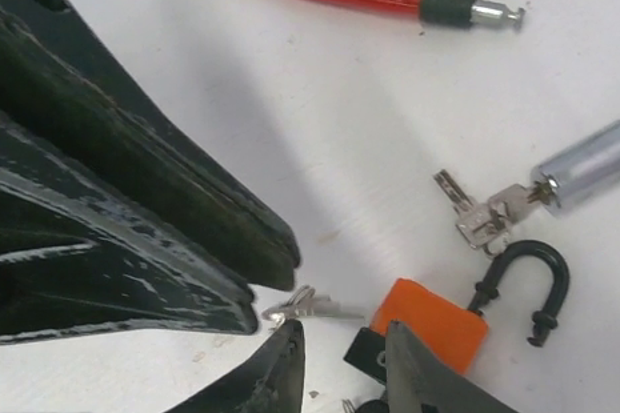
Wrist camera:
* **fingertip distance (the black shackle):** 3.7 inches.
